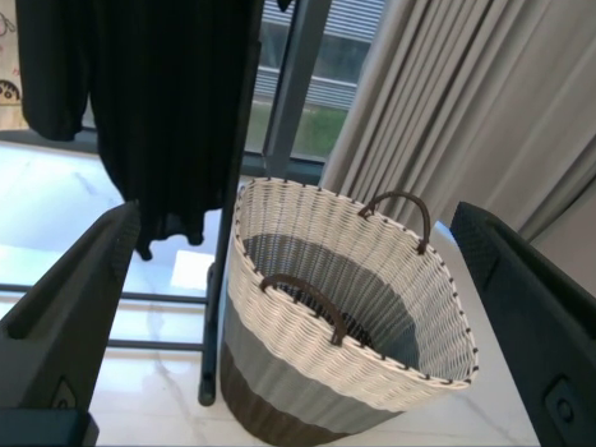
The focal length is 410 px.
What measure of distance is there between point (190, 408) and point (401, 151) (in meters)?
0.93

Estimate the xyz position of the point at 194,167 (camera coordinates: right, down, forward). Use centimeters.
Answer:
(-17.5, -9.3, 68.2)

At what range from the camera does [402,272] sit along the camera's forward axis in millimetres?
887

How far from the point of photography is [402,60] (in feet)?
3.67

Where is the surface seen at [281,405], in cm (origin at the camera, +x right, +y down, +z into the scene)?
(-3.2, 33.9, 76.1)

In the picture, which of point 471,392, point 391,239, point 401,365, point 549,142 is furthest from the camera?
point 549,142

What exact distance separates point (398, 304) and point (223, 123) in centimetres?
53.7

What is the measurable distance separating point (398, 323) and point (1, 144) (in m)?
1.38

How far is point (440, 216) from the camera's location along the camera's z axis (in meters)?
1.56

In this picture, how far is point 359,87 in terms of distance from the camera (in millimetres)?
1195

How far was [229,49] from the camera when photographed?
62.4 cm

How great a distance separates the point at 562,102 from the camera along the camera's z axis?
52.28 inches

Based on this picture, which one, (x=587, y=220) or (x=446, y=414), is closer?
(x=446, y=414)

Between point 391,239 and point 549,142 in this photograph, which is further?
point 549,142

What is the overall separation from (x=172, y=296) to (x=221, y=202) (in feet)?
1.35

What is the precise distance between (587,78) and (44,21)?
1443mm

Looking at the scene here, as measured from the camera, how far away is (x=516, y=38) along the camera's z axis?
1123 millimetres

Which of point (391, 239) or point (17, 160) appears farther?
point (17, 160)

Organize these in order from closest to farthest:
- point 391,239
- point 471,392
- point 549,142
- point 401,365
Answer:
point 401,365 < point 391,239 < point 471,392 < point 549,142

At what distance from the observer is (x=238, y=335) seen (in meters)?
0.77

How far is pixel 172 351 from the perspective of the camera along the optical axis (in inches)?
38.67

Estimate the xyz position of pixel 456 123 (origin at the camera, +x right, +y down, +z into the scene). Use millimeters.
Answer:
(458, -291, 1243)

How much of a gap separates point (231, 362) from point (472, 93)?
37.98 inches
